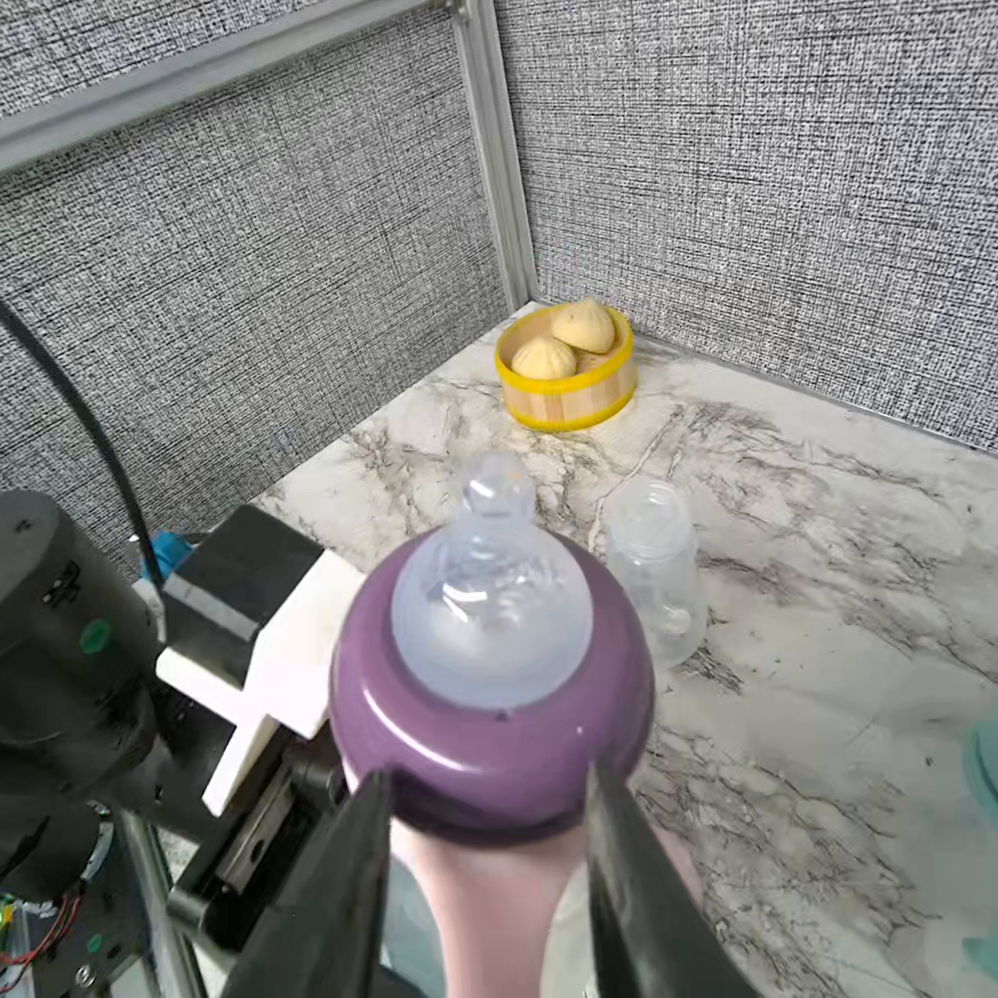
Ignoring sideways offset, the bottle seen at x=650, y=531 is ahead of the fingertips along the tool axis by 10 inches.
Taken left-right from the claw, the bottle seen at x=650, y=531 is located 4 inches to the right.
